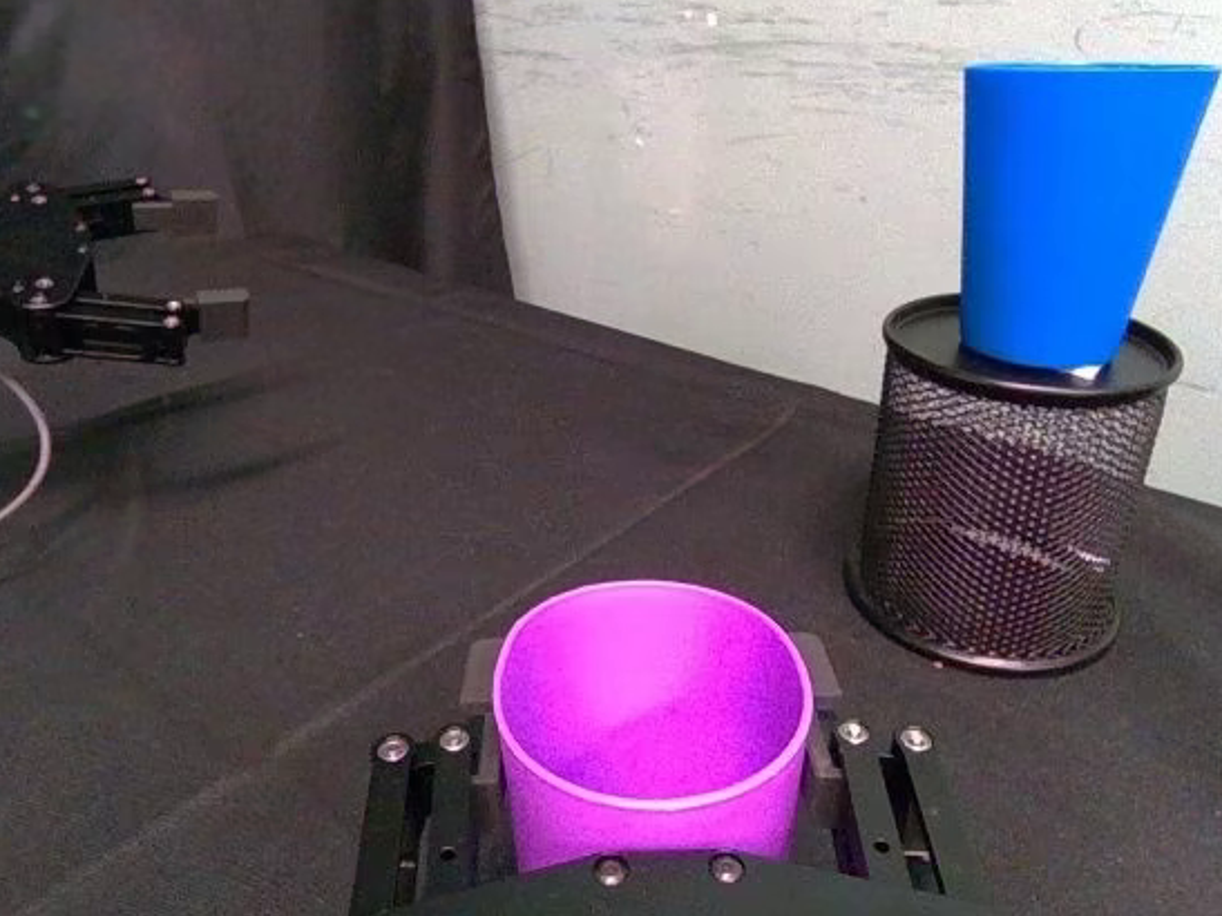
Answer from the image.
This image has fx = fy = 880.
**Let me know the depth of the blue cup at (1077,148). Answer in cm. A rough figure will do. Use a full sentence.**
The blue cup at (1077,148) lies at roughly 22 cm from the camera.

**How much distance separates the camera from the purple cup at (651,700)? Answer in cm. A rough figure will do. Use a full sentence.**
The z-distance from the camera to the purple cup at (651,700) is 17 cm.

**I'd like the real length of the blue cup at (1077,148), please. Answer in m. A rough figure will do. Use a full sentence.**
The longest measurement of the blue cup at (1077,148) is around 0.08 m.

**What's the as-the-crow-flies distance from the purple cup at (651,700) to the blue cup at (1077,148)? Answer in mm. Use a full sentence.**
The real-world distance between the purple cup at (651,700) and the blue cup at (1077,148) is approximately 175 mm.

